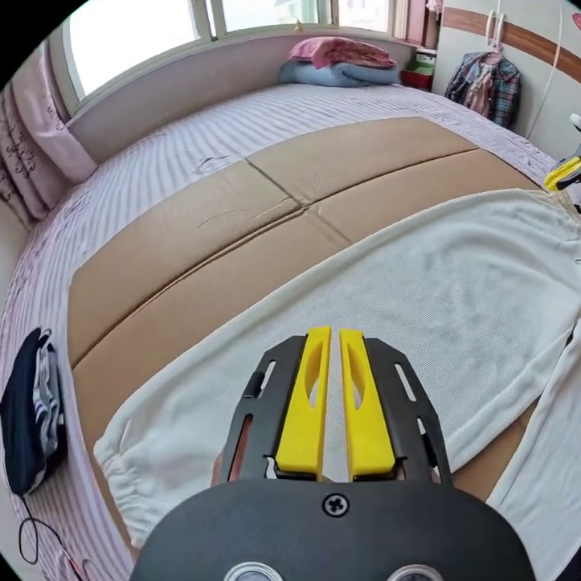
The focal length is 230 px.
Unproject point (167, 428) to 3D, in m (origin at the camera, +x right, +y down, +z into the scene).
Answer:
(-0.151, 0.150, 0.213)

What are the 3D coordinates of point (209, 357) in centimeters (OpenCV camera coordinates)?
(-9.9, 7.6, 25.7)

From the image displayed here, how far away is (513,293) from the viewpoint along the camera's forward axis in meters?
0.230

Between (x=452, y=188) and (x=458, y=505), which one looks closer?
(x=458, y=505)

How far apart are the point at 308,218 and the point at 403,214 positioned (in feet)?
0.519

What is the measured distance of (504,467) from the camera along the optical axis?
0.119 metres

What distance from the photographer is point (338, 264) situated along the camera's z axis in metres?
0.302

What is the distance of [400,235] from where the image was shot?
12.49 inches

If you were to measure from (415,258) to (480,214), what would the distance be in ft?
0.704

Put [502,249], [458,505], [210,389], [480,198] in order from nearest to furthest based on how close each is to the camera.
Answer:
[458,505], [210,389], [502,249], [480,198]

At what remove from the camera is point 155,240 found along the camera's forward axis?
414mm

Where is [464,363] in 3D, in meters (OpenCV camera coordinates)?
(0.198, 0.077, 0.198)

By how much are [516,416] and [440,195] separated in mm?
407

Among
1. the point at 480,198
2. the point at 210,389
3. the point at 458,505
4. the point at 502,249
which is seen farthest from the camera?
the point at 480,198

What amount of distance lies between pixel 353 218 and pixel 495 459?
1.283ft

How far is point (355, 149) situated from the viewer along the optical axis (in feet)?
1.634

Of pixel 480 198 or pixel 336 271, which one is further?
pixel 480 198

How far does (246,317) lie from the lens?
0.280 metres

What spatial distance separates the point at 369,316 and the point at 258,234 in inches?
8.72

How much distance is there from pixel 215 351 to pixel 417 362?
234 millimetres

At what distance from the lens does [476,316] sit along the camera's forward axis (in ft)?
0.741

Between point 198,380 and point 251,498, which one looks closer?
point 251,498

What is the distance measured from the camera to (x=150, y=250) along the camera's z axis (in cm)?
40.1
